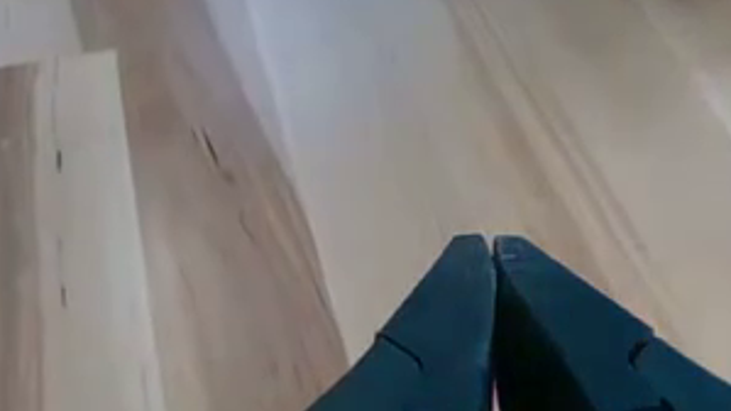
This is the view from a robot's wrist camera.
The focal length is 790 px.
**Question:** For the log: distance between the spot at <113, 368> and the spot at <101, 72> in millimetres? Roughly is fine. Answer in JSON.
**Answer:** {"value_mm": 97}

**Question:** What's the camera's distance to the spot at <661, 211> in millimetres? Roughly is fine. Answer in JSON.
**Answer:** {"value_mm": 224}

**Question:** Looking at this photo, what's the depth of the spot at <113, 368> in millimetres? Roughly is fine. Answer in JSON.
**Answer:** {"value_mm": 197}

